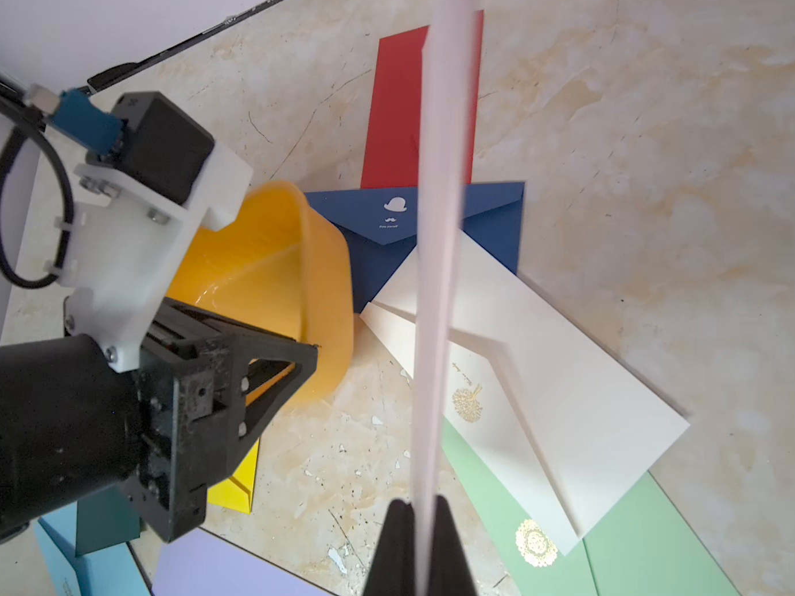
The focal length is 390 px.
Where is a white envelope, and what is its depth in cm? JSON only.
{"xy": [593, 424], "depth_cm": 25.4}
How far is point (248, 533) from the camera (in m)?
0.347
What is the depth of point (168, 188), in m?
0.152
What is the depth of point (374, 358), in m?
0.333
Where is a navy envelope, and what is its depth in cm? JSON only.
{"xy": [371, 216], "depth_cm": 35.4}
